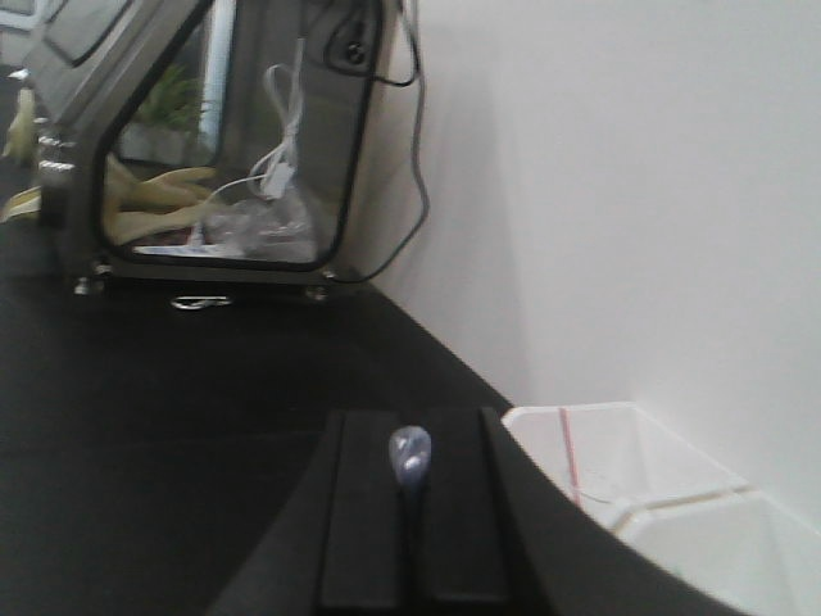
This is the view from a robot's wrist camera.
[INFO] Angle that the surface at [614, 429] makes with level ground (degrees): 60
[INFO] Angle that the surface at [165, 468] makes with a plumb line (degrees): 90
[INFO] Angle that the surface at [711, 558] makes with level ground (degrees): 78
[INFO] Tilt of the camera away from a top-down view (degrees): 70
